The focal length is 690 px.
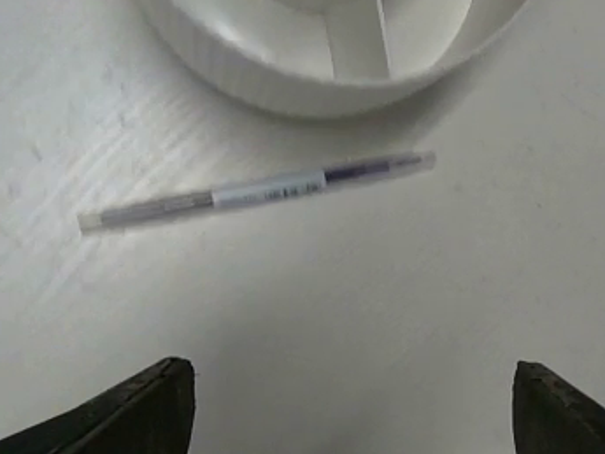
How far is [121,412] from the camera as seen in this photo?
11.0cm

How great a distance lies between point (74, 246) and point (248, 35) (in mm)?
110

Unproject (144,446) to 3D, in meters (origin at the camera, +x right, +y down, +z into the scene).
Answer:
(-0.027, 0.038, 0.118)

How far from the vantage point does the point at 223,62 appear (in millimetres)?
230

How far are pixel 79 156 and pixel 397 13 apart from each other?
0.465ft

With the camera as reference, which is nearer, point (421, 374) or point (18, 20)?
point (18, 20)

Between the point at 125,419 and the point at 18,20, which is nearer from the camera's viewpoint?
the point at 125,419

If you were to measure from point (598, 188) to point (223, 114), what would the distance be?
0.182m

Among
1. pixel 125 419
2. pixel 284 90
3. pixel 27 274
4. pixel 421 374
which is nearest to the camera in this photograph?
pixel 125 419

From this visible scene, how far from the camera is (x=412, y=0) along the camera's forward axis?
11.40 inches

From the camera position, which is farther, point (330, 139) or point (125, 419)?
point (330, 139)

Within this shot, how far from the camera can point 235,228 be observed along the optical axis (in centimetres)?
30.2

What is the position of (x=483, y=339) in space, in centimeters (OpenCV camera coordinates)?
(8.6, 5.3, 31.8)

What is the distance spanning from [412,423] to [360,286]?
2.73 inches

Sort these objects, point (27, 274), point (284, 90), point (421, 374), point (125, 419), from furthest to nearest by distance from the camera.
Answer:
point (421, 374) > point (27, 274) > point (284, 90) > point (125, 419)

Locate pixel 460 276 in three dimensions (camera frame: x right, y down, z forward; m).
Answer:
(0.074, 0.023, 0.317)

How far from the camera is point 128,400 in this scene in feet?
0.382

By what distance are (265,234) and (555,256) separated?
0.140 meters

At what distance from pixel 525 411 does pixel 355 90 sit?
0.125m

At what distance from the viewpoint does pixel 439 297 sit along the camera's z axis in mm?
315

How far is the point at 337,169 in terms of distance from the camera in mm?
307

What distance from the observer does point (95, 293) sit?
29.3cm

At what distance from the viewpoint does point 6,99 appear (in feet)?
0.949
